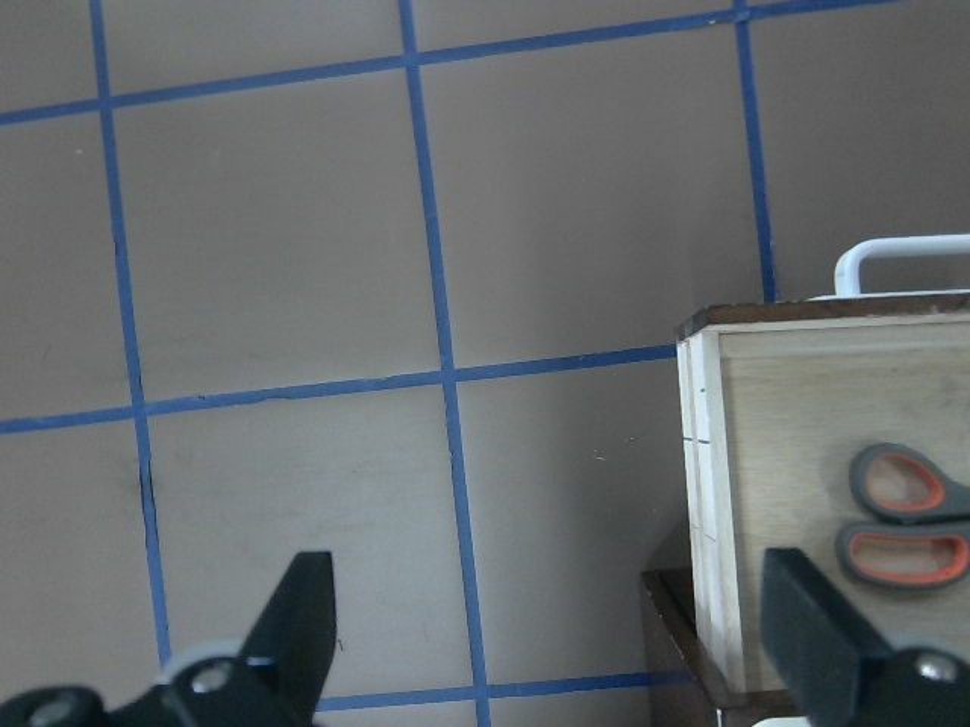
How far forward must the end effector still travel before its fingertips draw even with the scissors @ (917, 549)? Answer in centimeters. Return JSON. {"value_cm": 21.0}
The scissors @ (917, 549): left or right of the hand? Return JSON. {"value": "right"}
